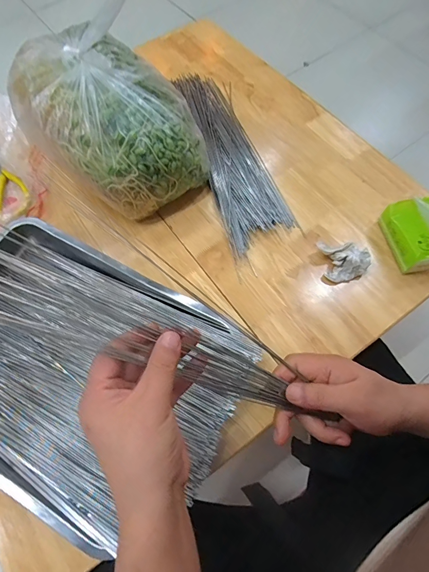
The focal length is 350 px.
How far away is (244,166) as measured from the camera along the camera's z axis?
0.589 meters

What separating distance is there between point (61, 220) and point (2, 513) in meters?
0.407

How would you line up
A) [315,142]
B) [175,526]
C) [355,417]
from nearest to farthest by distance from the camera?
[175,526] → [355,417] → [315,142]

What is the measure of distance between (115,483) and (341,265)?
0.397 meters

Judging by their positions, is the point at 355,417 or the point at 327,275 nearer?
the point at 355,417

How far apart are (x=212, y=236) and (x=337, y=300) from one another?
0.685 ft

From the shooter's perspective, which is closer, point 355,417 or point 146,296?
point 355,417

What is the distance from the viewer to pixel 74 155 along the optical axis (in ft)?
1.500

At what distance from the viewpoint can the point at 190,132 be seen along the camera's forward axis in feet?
1.671

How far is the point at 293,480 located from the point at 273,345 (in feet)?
1.986

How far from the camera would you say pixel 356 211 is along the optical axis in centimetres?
55.4

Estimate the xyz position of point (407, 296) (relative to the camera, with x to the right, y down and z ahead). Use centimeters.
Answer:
(27.3, 1.5, 49.2)

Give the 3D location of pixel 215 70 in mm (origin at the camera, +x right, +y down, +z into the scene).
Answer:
(3, -449, 720)

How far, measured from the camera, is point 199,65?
0.732m

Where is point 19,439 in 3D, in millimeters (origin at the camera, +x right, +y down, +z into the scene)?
(-225, 177, 401)

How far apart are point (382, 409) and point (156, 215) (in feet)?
1.370

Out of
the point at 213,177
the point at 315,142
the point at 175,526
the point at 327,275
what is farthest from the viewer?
the point at 315,142

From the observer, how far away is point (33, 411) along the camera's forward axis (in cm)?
41.7

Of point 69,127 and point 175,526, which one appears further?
point 69,127

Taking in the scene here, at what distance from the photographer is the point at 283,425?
12.86 inches

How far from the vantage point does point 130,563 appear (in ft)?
0.748

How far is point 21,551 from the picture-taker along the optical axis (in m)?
0.383

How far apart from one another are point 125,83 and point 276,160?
268mm
